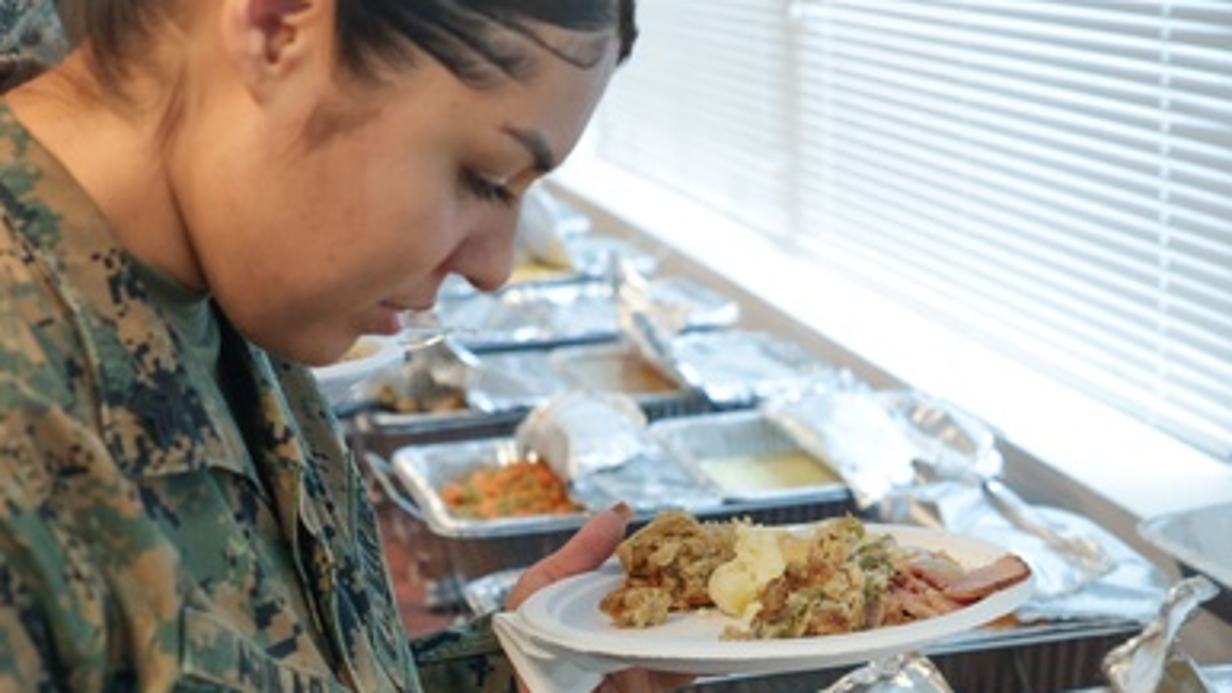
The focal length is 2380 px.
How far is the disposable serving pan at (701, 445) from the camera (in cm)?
192.3
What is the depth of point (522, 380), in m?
2.500
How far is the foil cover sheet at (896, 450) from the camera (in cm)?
204.9
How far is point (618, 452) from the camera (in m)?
2.043
